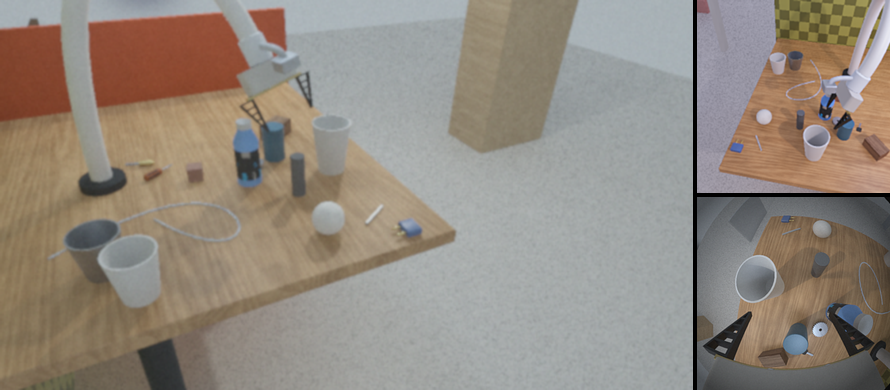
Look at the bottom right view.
Input: vertical gripper-frame offset to the ball at (822,229)? A rough figure will do.
Output: Estimate: 16 centimetres up.
Input: Is the key at (808,353) on the gripper's right or left side?
Output: right
Input: Which way should I jog the tool to line it up with the block at (773,358), left or right?
Output: left
Input: Operator question: how far should I jog the arm left/right and up/down to center on the cylinder at (796,339)? A rough figure will do.
Output: About 1 centimetre to the right and 7 centimetres down.
Input: need to line up on the cup at (758,279), how much each way
A rough figure will do.
Output: The offset is 8 centimetres to the left and 2 centimetres up.
